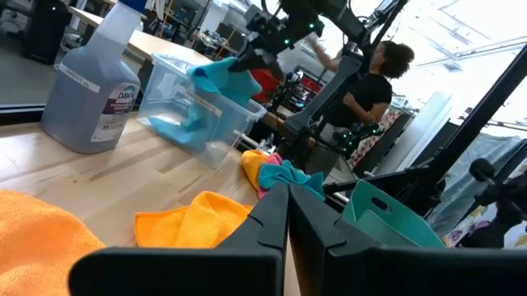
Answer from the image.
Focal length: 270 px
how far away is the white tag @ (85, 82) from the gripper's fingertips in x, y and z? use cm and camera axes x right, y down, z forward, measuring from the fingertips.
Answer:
(-25.2, -11.0, 24.4)
